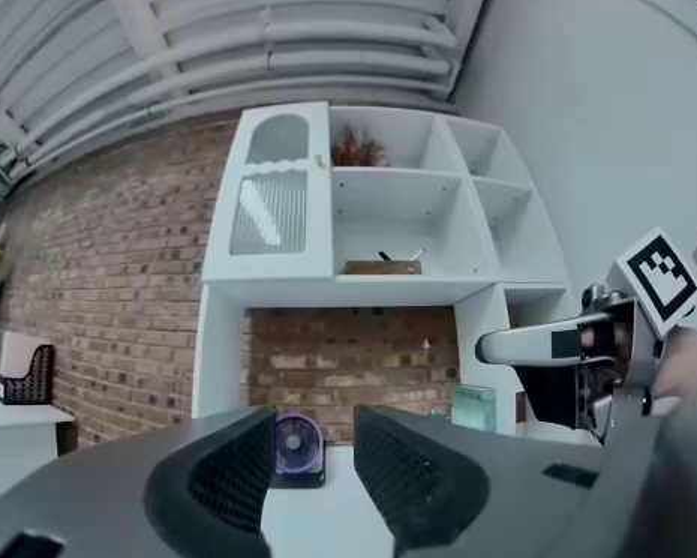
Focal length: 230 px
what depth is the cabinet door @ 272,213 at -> about 522 mm
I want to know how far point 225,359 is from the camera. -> about 512 mm
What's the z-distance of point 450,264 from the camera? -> about 726 mm
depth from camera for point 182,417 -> about 583 mm
